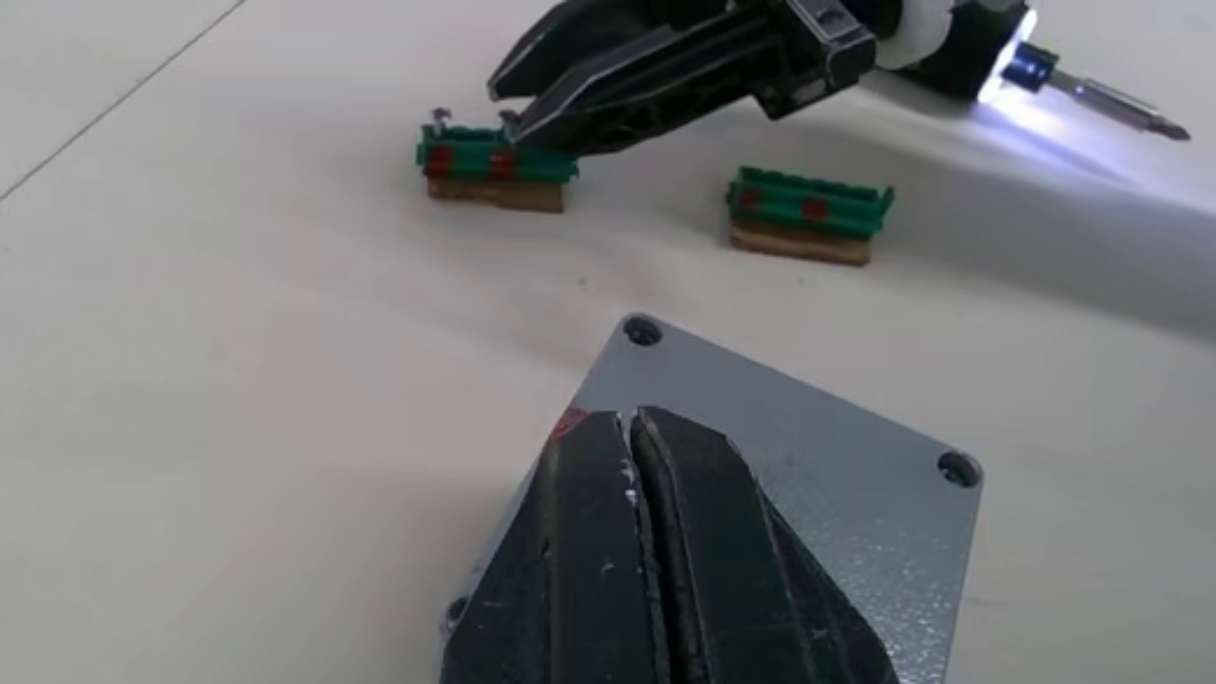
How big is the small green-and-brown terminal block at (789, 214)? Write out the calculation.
Actual size ≈ 4.4 cm
Edge pixels: (730, 205), (880, 228)
Size in the image = √((880 − 730)² + (228 − 205)²) = 152 px
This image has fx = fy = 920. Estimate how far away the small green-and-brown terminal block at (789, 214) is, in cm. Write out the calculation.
Distance from the camera = focal length × actual size ÷ size in the image = 920 × 4.4 ÷ 152 = 26.6 cm
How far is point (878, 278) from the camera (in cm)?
26.9
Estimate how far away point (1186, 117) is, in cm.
34.9
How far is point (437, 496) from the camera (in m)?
0.201
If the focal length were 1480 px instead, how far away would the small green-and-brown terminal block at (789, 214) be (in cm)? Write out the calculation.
Distance from the camera = focal length × actual size ÷ size in the image = 1480 × 4.4 ÷ 152 = 42.8 cm
